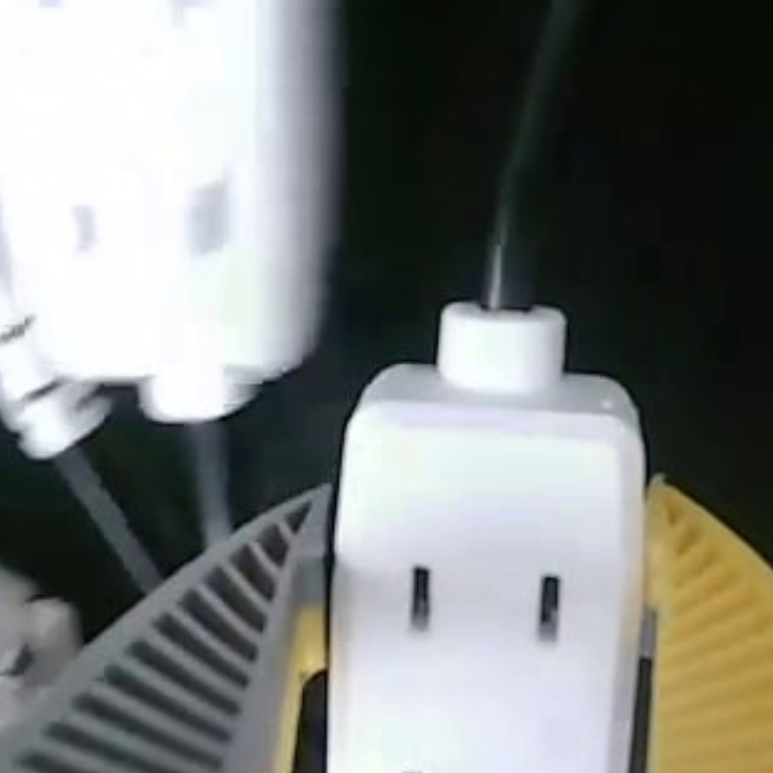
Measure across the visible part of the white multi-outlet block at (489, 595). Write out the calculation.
Actual size ≈ 2.9 cm
Endpoints: (332, 587), (639, 603)
Size in the image = sqrt((639 - 332)^2 + (603 - 587)^2) = 307 px
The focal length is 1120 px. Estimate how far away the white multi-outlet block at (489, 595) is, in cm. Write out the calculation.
Distance from the camera = focal length * actual size / size in the image = 1120 * 2.9 / 307 = 10.6 cm
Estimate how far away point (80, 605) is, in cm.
14.9
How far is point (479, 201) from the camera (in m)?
0.128
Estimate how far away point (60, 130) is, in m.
0.109
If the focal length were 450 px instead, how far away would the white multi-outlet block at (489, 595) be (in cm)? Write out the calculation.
Distance from the camera = focal length * actual size / size in the image = 450 * 2.9 / 307 = 4.3 cm
